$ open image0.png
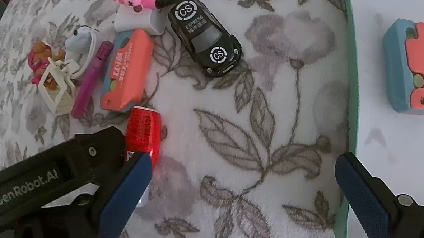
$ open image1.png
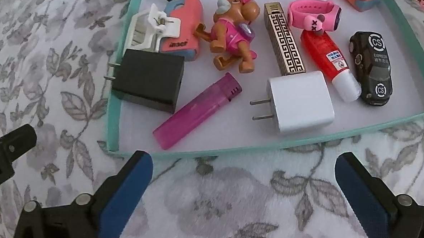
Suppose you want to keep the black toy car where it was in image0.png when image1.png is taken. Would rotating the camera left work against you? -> Yes.
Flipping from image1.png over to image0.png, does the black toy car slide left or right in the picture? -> Left.
